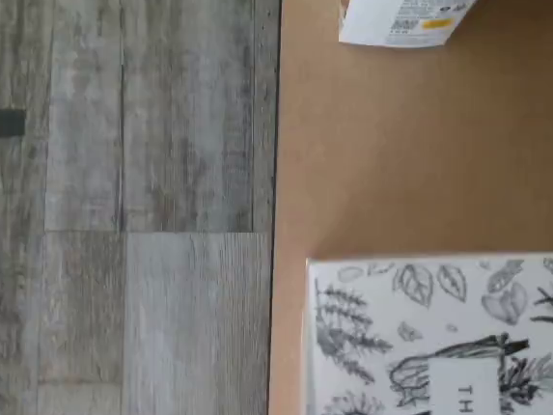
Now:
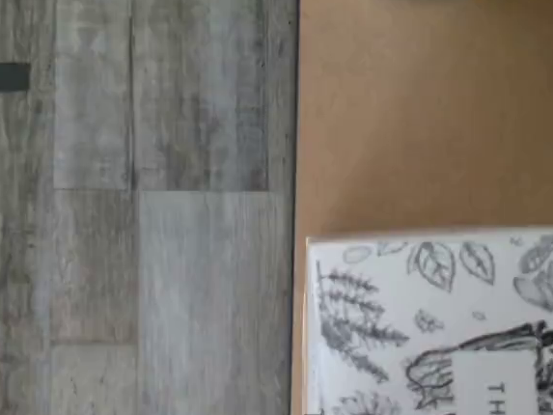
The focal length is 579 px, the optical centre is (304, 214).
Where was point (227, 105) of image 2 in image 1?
[214, 149]
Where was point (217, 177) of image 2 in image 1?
[204, 218]
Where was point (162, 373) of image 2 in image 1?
[146, 413]
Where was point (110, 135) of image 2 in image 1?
[100, 178]
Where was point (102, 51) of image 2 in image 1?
[95, 98]
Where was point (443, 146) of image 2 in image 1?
[418, 191]
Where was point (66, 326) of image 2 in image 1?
[53, 366]
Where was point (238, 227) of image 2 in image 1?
[224, 267]
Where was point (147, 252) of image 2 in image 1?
[133, 292]
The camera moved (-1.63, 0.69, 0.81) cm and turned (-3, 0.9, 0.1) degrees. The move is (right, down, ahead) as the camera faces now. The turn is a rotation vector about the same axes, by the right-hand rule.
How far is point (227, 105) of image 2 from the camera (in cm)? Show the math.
In image 1: (214, 149)
Lens distortion: small
Corrected for the turn = (214, 149) rotated by (3, -0.9, -0.1) degrees = (204, 118)
Parallax in x = 204 - 227 = -23 px
Pixels from centre = 204 - 304 = -100 px
Depth = (focal length * move right - pixels from centre * move ahead) / parallax = (579 * (-1.63) - (-100) * 0.81) / (-23) = (-943.77 - (-81)) / (-23) = -862.77 / (-23) = 37.5 cm
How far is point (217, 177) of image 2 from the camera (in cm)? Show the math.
In image 1: (204, 218)
Lens distortion: small
Corrected for the turn = (204, 218) rotated by (3, -0.9, -0.1) degrees = (194, 188)
Parallax in x = 194 - 217 = -23 px
Pixels from centre = 194 - 304 = -110 px
Depth = (focal length * move right - pixels from centre * move ahead) / parallax = (579 * (-1.63) - (-110) * 0.81) / (-23) = (-943.77 - (-89.1)) / (-23) = -854.67 / (-23) = 37.2 cm
